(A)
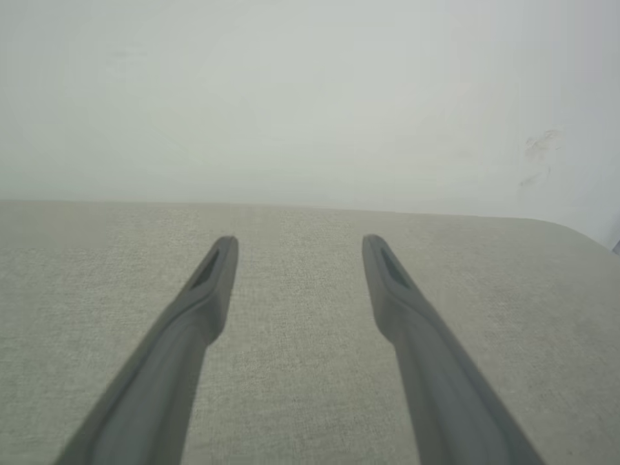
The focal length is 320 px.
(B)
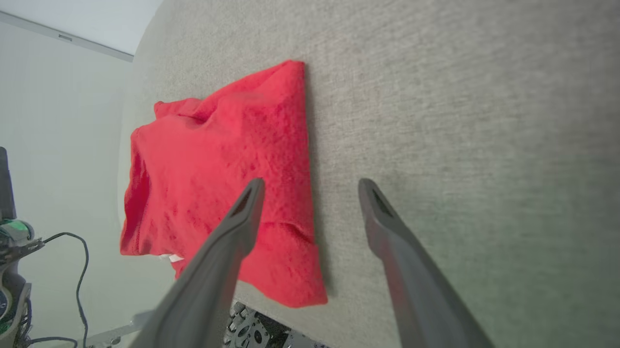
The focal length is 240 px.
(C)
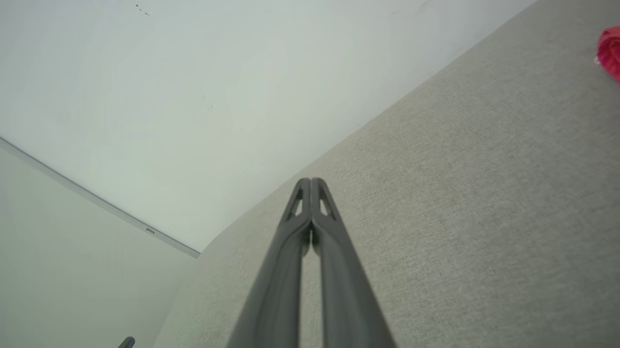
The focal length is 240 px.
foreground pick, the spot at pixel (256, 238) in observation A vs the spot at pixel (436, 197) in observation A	the spot at pixel (256, 238) in observation A
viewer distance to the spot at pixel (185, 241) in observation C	108 cm
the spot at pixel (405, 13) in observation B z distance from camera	10 cm
